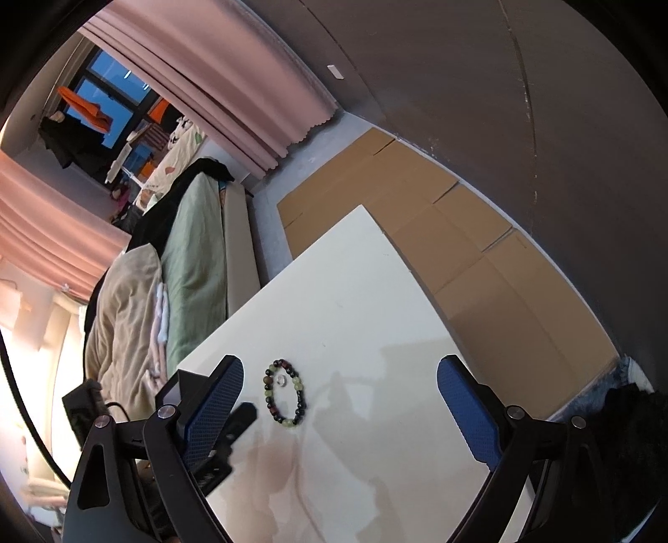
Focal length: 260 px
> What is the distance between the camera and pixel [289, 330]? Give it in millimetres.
279 millimetres
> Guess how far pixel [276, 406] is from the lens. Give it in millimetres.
246 millimetres
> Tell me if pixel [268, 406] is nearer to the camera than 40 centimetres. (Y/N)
Y
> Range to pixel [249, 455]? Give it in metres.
0.239 metres
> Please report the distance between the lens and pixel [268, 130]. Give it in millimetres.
1308 millimetres
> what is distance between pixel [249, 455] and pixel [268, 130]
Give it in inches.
62.8 inches
